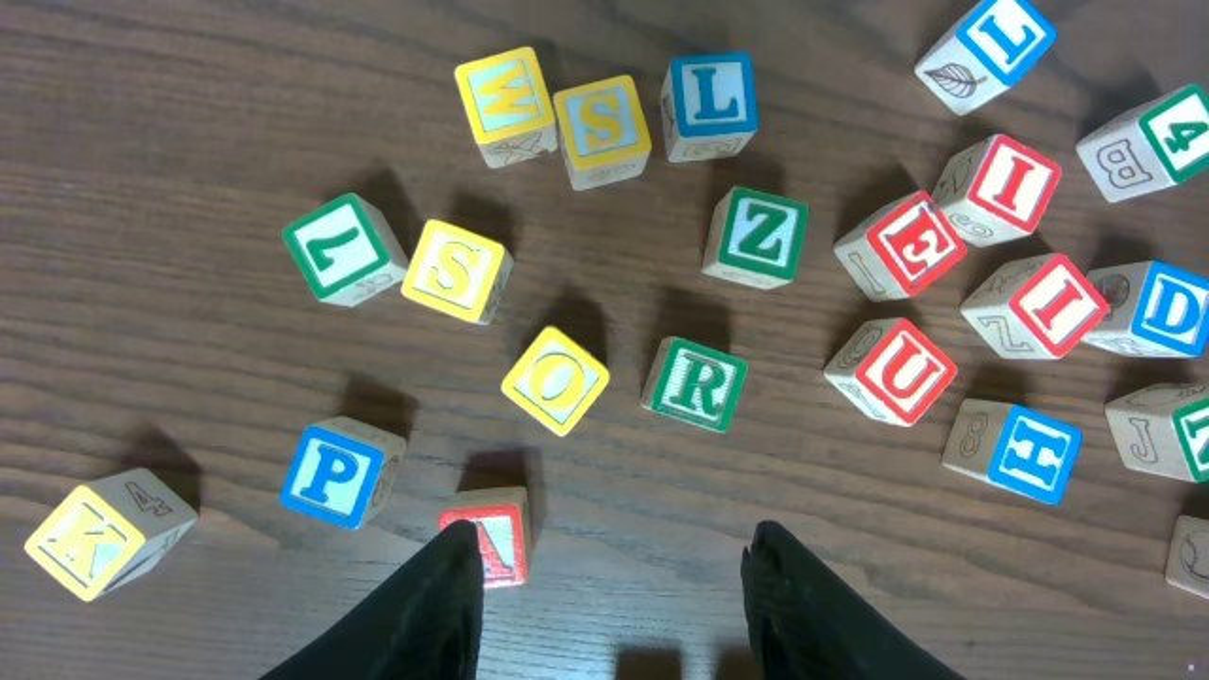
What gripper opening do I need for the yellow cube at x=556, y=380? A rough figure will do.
approx. 29 millimeters
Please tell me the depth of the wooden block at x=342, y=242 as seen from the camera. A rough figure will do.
approx. 216 millimeters
